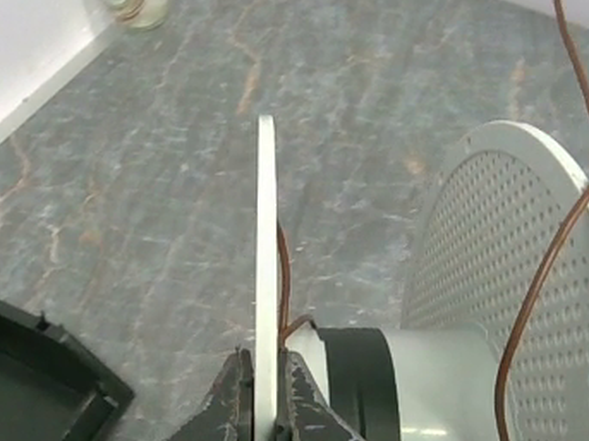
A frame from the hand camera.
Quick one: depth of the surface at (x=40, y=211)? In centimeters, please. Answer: Roughly 56.2 cm
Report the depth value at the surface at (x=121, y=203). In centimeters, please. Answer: Roughly 56.9 cm
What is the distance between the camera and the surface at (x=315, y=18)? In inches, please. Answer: Roughly 28.5 in
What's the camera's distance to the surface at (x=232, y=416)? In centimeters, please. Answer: Roughly 10.4 cm
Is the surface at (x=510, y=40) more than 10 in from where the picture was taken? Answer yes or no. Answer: Yes
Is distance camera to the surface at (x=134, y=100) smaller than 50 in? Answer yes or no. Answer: Yes
